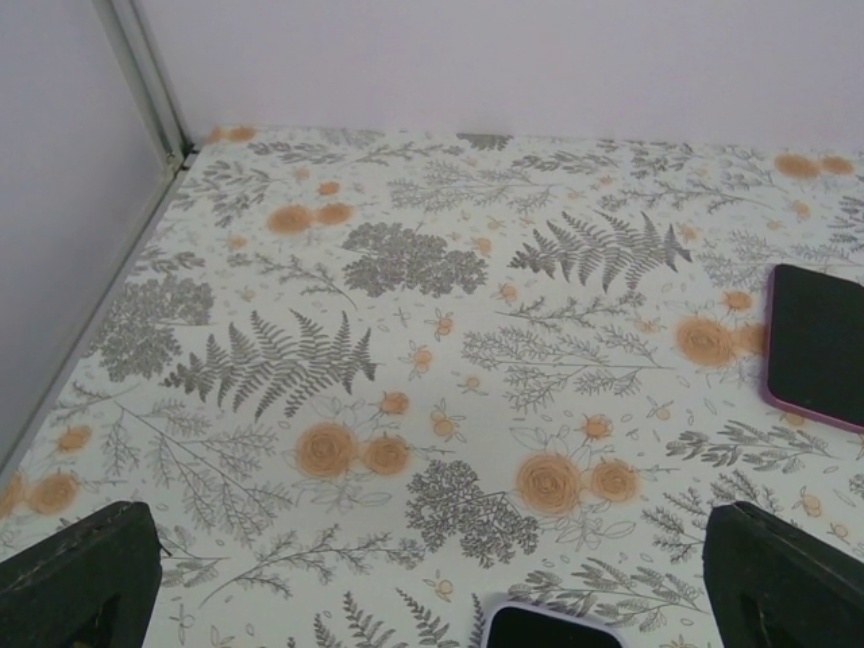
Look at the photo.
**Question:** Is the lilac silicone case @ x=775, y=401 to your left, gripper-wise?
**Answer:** No.

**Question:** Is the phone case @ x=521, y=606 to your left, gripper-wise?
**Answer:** No.

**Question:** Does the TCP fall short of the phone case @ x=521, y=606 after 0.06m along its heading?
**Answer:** Yes.

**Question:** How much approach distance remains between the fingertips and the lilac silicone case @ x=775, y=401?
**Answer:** About 0.268m.

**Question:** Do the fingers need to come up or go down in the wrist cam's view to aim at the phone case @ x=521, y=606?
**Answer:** Down.

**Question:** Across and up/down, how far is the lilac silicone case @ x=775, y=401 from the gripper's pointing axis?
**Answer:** Right: 0.236m, down: 0.145m.

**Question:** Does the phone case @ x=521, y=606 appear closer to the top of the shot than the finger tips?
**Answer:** No.

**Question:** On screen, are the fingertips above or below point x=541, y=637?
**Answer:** Above.

